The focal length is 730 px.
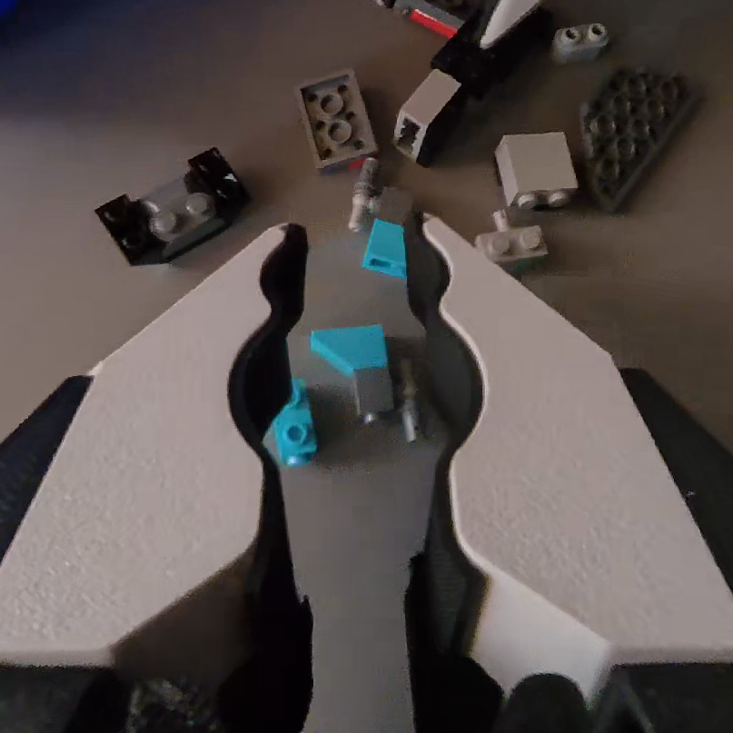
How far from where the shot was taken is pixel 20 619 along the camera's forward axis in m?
0.07

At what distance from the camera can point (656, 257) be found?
0.19 metres

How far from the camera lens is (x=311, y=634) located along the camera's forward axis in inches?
6.03

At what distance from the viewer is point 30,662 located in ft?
0.21

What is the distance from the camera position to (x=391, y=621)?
0.16 m

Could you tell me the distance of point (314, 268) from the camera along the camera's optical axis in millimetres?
176

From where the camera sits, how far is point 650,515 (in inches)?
3.05

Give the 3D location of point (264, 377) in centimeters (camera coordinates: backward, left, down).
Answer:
(-10.2, 1.4, 0.1)

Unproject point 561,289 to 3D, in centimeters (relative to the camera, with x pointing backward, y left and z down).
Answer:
(-18.2, -4.9, -2.0)

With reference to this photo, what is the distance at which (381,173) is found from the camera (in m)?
0.18

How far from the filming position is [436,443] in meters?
0.17
